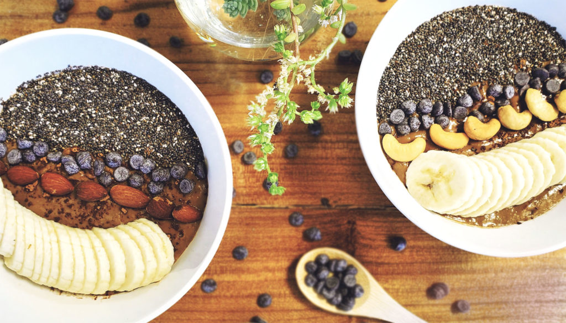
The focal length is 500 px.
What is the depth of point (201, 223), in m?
0.284
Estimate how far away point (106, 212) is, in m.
0.285
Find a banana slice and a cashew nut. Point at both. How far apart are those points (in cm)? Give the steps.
Banana slice: at (441, 181), depth ≈ 27.3 cm
Cashew nut: at (403, 147), depth ≈ 28.3 cm
Gap across the image ≈ 2.6 cm
Depth gap = 28.3 - 27.3 = 1.0 cm
Total distance = √(gap across the image² + depth gap²) = √(2.6² + 1.0²) = 2.8 cm
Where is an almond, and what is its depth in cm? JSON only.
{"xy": [128, 197], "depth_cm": 28.0}
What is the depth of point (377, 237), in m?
0.307
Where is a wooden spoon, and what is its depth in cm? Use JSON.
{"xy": [362, 304], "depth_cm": 30.6}
